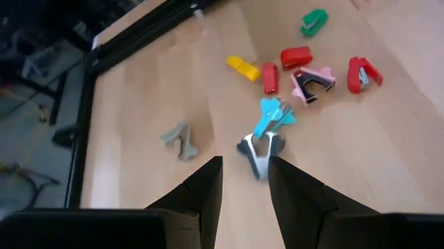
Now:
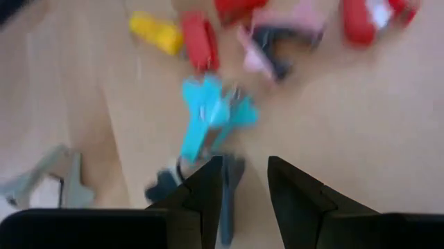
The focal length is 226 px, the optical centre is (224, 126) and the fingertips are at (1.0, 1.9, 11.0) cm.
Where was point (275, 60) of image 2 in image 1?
[307, 92]
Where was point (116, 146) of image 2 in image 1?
[212, 126]
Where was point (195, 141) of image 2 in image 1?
[263, 126]
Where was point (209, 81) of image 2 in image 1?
[274, 99]
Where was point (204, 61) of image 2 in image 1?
[271, 88]
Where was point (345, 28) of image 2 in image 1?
[347, 81]
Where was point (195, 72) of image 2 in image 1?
[264, 93]
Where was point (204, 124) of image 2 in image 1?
[268, 119]
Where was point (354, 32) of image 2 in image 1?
[350, 85]
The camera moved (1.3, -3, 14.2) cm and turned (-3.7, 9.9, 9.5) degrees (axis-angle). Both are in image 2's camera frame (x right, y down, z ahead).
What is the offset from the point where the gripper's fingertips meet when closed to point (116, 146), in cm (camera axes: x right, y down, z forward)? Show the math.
In image 1: (212, 126)
Lens distortion: small
Without the rotation = (212, 126) rotated by (3.7, -9.9, -9.5) degrees = (171, 117)
Shift in x = 171 − 116 = 55 px
Pixels from centre = 171 − 224 = -53 px
Depth = (focal length × move right − pixels from centre × move ahead) / shift = (226 × 1.3 − (-53) × 14.2) / 55 = (293.8 − (-752.6)) / 55 = 1046.4 / 55 = 19.0 cm
Right of the camera = (x − centre x) × depth / focal length = (116 − 224) × 19.0 / 226 = -9.1 cm
Down from the camera = (y − centre y) × depth / focal length = (146 − 126) × 19.0 / 226 = 1.7 cm
From the fingertips = (right, down, depth) − fingertips = (-9.1, 1.7, 19.0) − (1.0, 1.9, 11.0) = (-10.1, -0.2, 8.0) cm
Would the fingertips close on that exact spot? no
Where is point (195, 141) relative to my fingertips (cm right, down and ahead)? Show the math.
In image 1: (263, 126)
Lens distortion: small
Without the rotation = (263, 126) rotated by (3.7, -9.9, -9.5) degrees = (222, 108)
Shift in y = 108 − 141 = -33 px
Pixels from centre = 108 − 126 = -18 px
Depth = (focal length × move down − pixels from centre × move ahead) / shift = (226 × (-3) − (-18) × 14.2) / (-33) = (-678 − (-255.6)) / (-33) = -422.4 / (-33) = 12.8 cm
Right of the camera = (x − centre x) × depth / focal length = (195 − 224) × 12.8 / 226 = -1.6 cm
Down from the camera = (y − centre y) × depth / focal length = (141 − 126) × 12.8 / 226 = 0.8 cm
From the fingertips = (right, down, depth) − fingertips = (-1.6, 0.8, 12.8) − (1.0, 1.9, 11.0) = (-2.6, -1.1, 1.8) cm
Would the fingertips close on that exact spot? no
